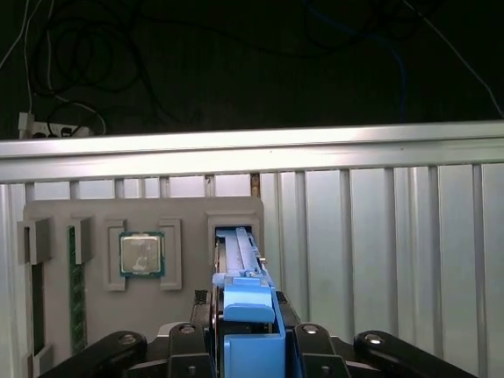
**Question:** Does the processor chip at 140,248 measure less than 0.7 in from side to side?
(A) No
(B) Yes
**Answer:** (A)

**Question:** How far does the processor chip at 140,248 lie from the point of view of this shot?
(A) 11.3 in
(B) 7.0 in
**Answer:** (A)

